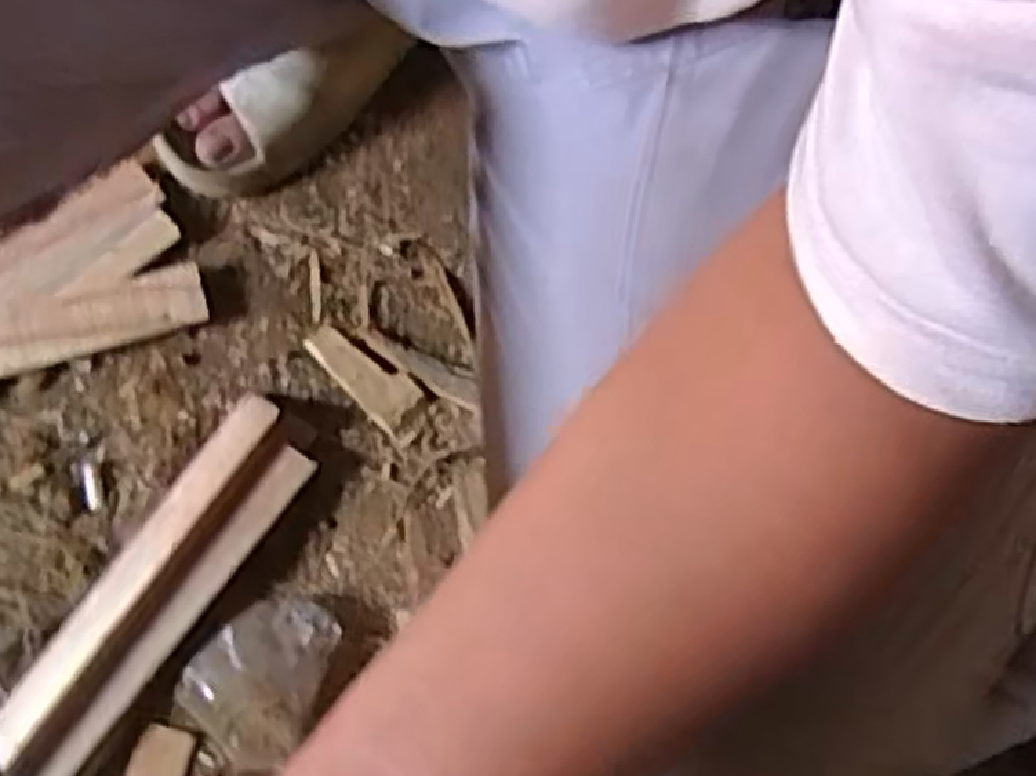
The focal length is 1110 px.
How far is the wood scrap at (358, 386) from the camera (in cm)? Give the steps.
Opposite edges: (313, 326), (415, 424)
Actual size ≈ 9.0 cm
Apparent size = √((415 − 313)² + (424 − 326)²) = 141 px
Depth = focal length × actual size ÷ apparent size = 1110 × 9.0 ÷ 141 = 70.9 cm
